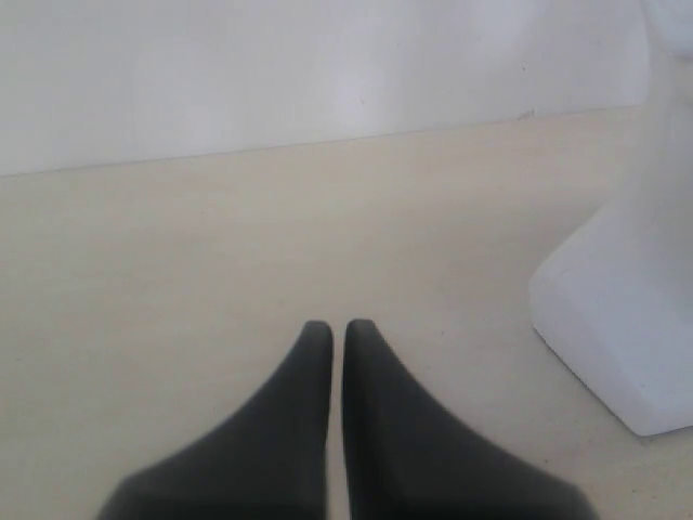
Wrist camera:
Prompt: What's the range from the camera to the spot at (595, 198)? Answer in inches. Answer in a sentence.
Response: In this image, the depth of the spot at (595, 198) is roughly 17.7 in.

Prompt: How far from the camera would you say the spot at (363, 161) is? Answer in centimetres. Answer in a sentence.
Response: Relative to the camera, the spot at (363, 161) sits at a depth of 56.4 cm.

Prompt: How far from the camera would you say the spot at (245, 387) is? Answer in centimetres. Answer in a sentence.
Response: From the viewpoint of this photo, the spot at (245, 387) is 29.5 cm away.

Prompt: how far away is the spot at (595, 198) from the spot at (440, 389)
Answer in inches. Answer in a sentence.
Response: Measured point to point, the spot at (440, 389) and the spot at (595, 198) are 10.1 in apart.

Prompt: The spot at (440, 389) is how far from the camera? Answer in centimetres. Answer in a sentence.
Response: The spot at (440, 389) has a depth from the camera of 28.2 cm.

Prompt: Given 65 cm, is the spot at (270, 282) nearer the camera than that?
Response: Yes.

